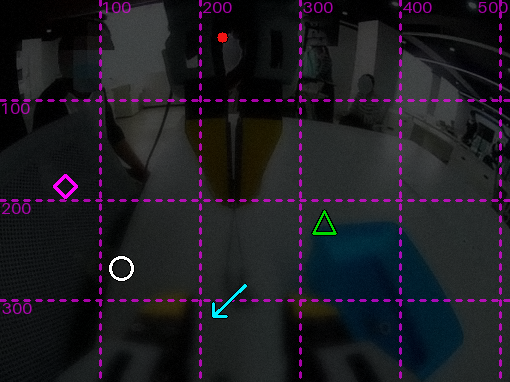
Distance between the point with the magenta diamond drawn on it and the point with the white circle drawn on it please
about 11.6cm
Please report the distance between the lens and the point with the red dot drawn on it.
about 9.7cm
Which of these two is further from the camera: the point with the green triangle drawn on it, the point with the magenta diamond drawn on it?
the point with the green triangle drawn on it
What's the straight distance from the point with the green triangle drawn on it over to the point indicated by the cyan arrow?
about 19.3cm
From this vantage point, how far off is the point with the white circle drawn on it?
about 18.1cm
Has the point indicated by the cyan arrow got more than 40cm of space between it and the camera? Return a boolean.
false
